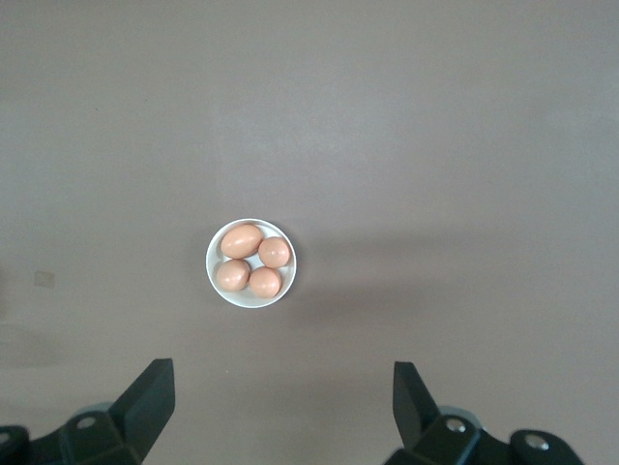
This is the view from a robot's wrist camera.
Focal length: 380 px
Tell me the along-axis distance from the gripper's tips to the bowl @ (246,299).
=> 33.4 cm
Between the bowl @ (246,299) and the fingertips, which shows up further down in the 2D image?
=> the fingertips
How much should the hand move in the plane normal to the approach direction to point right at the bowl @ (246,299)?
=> 7.4 cm left and 6.7 cm down
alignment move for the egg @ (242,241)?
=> 7.8 cm left and 1.1 cm up
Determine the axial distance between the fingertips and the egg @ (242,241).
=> 33.4 cm
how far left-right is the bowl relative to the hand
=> 7.4 cm left
